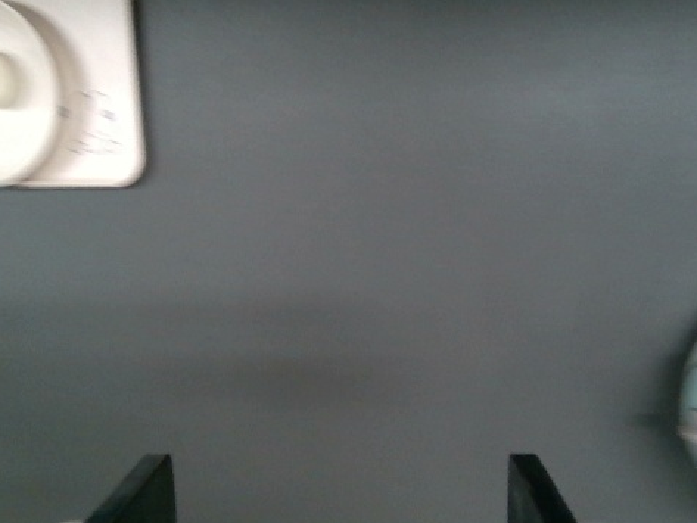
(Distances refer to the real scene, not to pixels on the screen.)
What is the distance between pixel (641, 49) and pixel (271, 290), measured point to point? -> About 43.5 centimetres
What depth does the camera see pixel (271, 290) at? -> About 62.5 centimetres
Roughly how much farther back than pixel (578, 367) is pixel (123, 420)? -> About 10.1 centimetres
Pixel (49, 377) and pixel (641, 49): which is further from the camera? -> Pixel (49, 377)
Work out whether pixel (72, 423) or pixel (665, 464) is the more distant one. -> Pixel (72, 423)
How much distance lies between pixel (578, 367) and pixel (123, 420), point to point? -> About 52.7 centimetres
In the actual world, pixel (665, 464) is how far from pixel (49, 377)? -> About 71.0 centimetres
